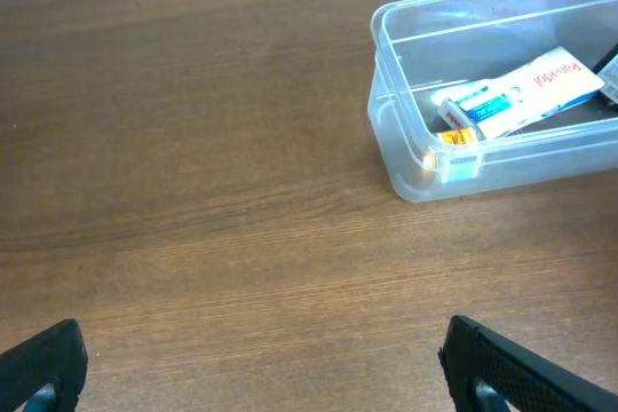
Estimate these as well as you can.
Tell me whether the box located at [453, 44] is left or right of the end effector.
Right

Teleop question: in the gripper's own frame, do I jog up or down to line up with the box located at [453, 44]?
Up

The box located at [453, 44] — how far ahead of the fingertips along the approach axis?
0.270 m

